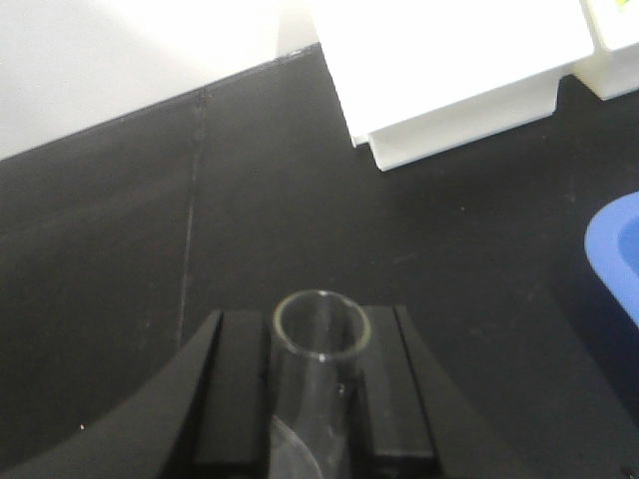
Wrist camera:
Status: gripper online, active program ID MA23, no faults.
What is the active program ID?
The active program ID is MA23.

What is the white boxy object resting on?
The dark surface.

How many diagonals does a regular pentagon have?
A regular pentagon has five diagonals.

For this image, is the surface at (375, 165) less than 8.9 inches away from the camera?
No

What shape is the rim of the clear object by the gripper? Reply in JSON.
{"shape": "round"}

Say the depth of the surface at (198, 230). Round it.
16 inches

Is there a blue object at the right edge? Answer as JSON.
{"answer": true}

